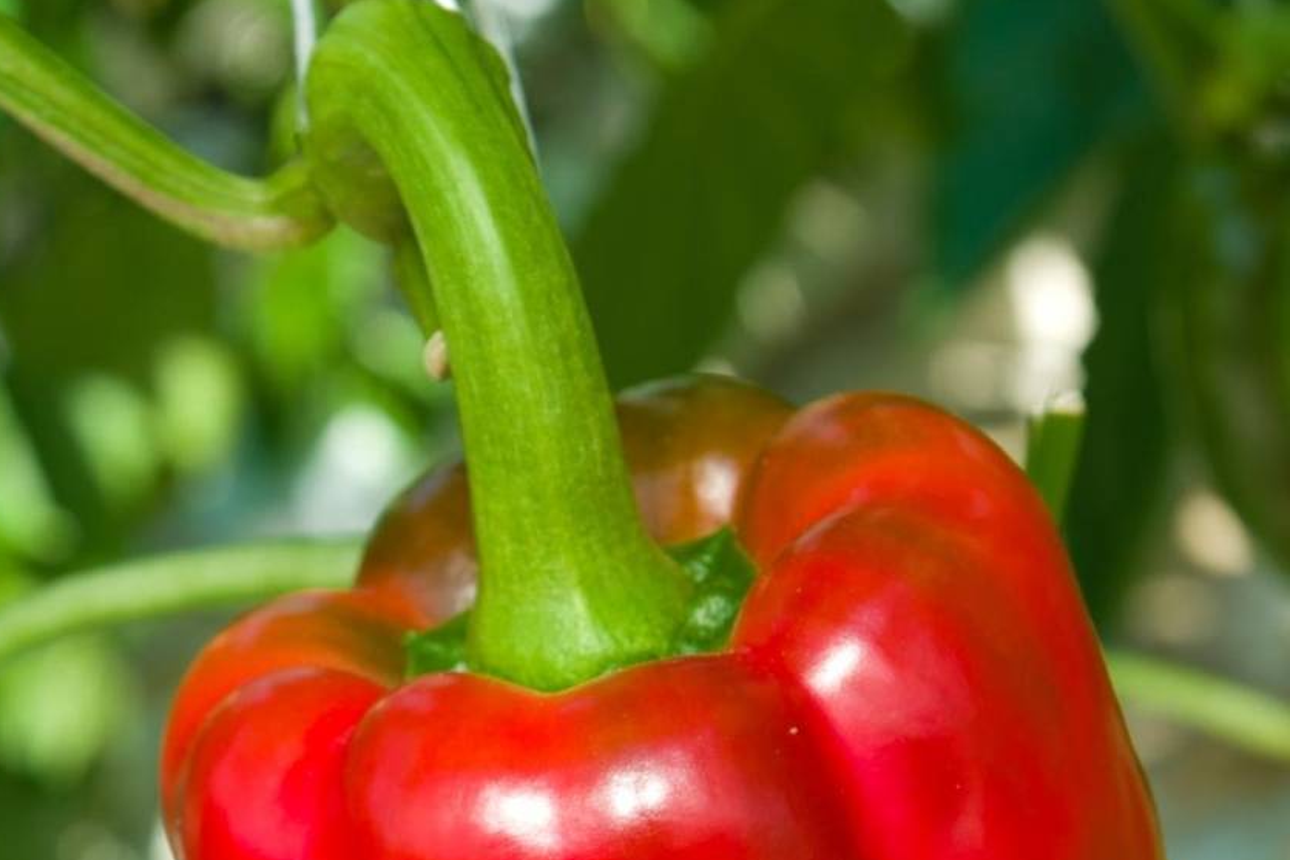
> Are the camera and the pepper stem at (x=502, y=340) separated by more than 60 centimetres?
No.
> Depth to pixel (x=528, y=592), please. (in cm) Roughly is fine.
32 centimetres.
> Need depth of pixel (x=560, y=488) from the camera. (in cm) Roughly is fine.
32 centimetres.
> How distant is pixel (x=233, y=815) from pixel (x=560, y=488) in cm? Roughly is fine.
4 centimetres.
